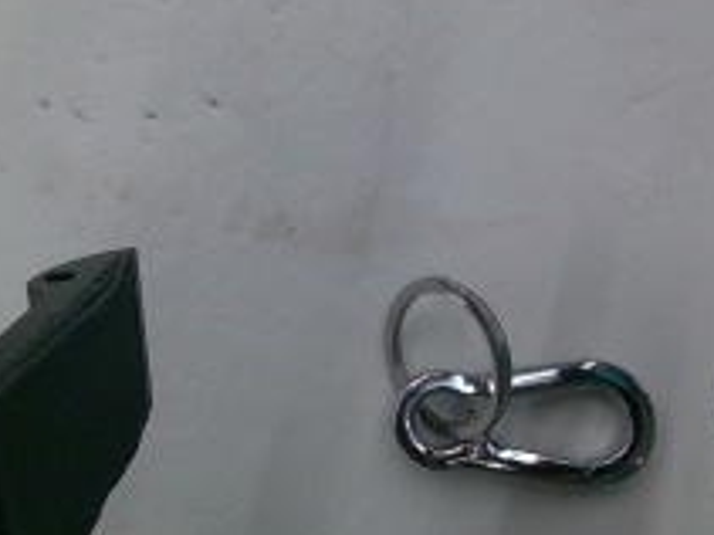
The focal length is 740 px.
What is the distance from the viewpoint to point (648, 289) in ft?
0.475

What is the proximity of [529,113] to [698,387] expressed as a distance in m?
0.064

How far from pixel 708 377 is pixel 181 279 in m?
0.107

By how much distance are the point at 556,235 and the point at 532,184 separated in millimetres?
12

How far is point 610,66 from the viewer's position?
0.502 ft

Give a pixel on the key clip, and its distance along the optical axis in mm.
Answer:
(529, 418), 142 mm

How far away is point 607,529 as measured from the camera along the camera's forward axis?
0.452 ft

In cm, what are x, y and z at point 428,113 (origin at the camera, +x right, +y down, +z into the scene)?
(1.5, -3.3, 15.5)

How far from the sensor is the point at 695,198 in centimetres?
14.7

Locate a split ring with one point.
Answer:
(448, 336)

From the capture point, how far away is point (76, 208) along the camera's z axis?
159 millimetres

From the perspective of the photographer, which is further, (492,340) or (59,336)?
(492,340)

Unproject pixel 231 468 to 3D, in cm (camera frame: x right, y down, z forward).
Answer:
(-2.5, 4.0, 14.6)

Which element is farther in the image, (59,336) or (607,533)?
(607,533)

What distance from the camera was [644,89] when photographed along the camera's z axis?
15.2cm

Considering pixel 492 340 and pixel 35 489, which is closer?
pixel 35 489

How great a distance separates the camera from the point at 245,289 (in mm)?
152

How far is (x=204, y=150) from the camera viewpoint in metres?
0.158
